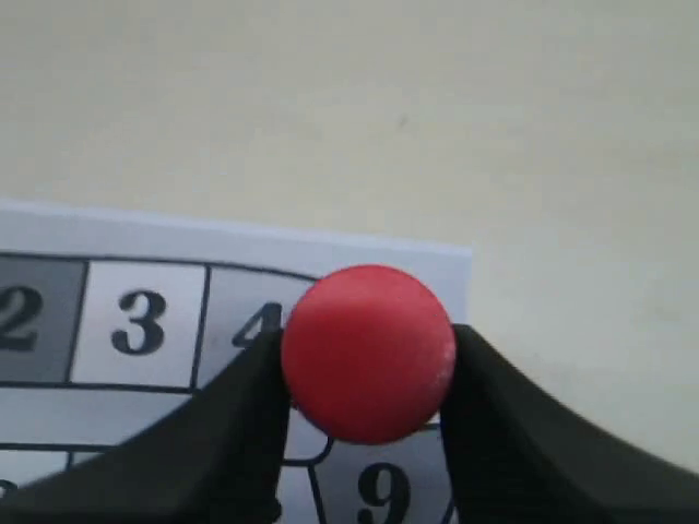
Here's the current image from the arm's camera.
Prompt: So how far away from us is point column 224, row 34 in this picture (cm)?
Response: 22.5

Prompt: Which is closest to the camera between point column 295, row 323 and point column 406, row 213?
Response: point column 295, row 323

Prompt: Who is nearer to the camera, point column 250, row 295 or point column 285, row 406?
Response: point column 285, row 406

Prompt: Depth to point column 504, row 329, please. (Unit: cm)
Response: 20.7

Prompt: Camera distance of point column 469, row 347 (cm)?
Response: 10.4

